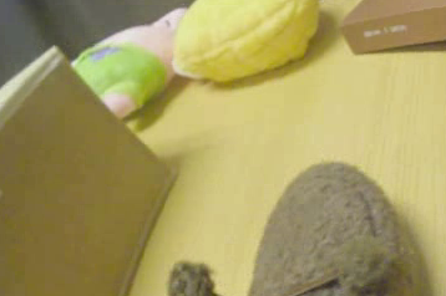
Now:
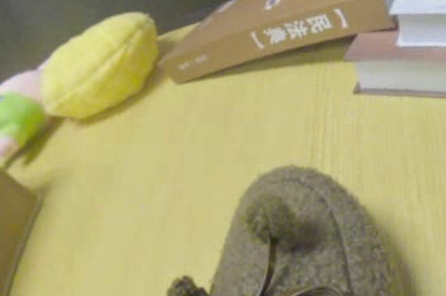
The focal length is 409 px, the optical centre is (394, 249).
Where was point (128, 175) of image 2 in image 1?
[316, 152]
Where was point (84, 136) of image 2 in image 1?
[228, 101]
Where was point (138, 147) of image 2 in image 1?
[323, 119]
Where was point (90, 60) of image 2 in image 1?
[252, 11]
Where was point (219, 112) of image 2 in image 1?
[435, 91]
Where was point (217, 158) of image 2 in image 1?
out of view
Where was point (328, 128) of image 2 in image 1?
out of view
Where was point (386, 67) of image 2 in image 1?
out of view
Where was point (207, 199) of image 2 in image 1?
out of view
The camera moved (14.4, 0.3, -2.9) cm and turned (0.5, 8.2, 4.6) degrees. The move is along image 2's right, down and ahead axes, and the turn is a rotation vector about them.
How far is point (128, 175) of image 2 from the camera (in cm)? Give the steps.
Same point in image 1: (316, 152)
Lens distortion: too large to triangulate
Estimated depth ≈ 32.9 cm
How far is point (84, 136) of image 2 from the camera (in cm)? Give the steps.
Same point in image 1: (228, 101)
Lens distortion: too large to triangulate
Estimated depth ≈ 38.5 cm
